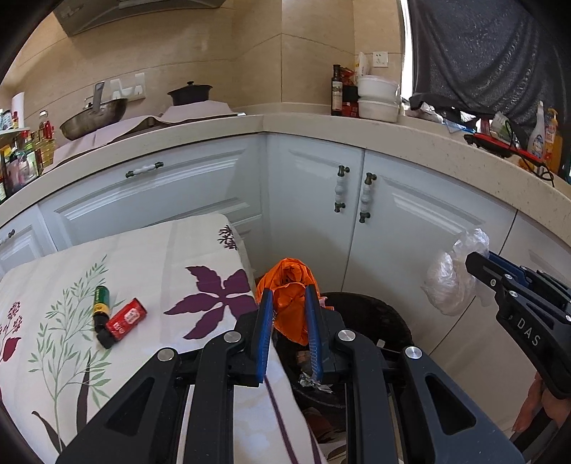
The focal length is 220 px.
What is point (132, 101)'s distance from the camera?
737 mm

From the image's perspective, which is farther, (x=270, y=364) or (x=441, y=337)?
(x=441, y=337)

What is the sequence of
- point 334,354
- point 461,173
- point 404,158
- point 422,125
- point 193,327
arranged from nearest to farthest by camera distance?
point 334,354, point 193,327, point 461,173, point 404,158, point 422,125

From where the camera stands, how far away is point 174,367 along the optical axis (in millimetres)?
59

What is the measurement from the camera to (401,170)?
14.76 inches

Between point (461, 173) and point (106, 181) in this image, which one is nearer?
point (461, 173)

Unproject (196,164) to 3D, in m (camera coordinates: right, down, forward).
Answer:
(-0.273, -0.209, 0.612)

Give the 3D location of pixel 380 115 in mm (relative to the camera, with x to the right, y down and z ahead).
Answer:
(372, -467, 725)

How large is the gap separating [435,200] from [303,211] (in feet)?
1.343

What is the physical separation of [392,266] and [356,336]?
0.449m

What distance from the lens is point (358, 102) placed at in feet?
2.543

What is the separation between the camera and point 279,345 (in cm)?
37.1

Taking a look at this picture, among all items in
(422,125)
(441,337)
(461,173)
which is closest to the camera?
(461,173)

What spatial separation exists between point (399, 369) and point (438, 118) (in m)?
0.932

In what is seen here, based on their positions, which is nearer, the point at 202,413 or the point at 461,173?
the point at 202,413

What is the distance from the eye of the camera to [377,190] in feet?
1.451

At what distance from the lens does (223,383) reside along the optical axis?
54mm

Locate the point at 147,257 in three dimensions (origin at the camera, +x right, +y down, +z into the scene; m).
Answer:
(-0.217, 0.038, 0.293)

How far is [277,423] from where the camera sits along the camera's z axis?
11.7 centimetres

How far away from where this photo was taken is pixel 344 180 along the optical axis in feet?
1.640

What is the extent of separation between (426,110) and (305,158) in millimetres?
565

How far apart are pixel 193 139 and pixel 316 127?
0.347 m

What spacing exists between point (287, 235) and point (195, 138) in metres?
0.465
